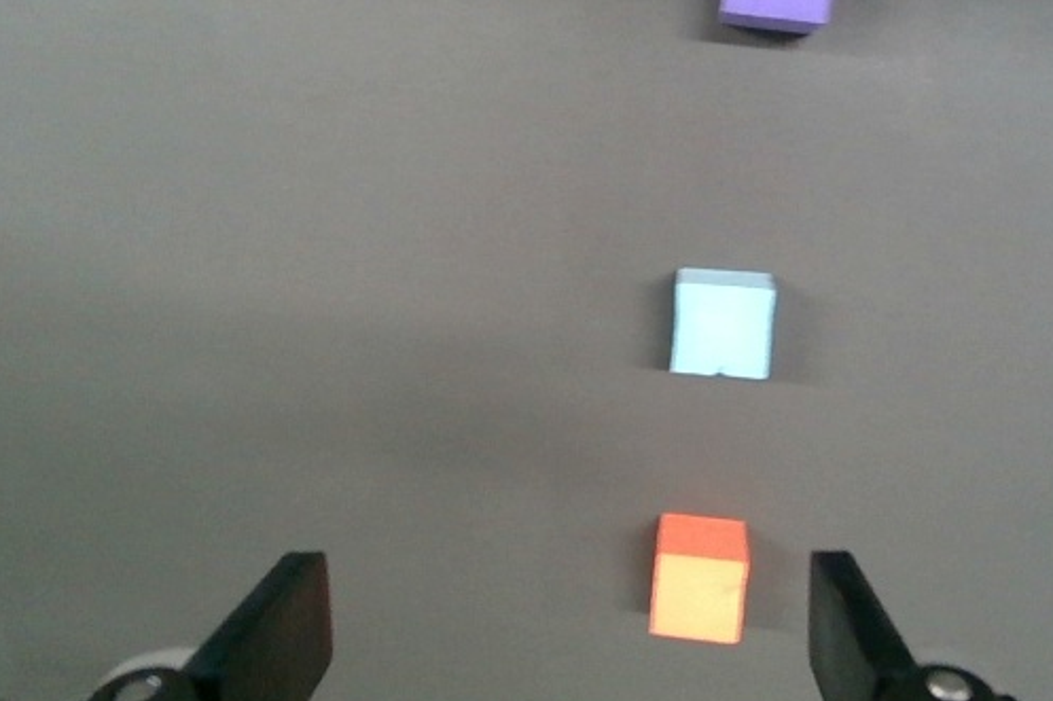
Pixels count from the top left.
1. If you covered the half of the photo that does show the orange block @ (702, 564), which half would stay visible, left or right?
left
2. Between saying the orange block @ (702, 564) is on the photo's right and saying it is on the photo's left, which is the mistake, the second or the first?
the second
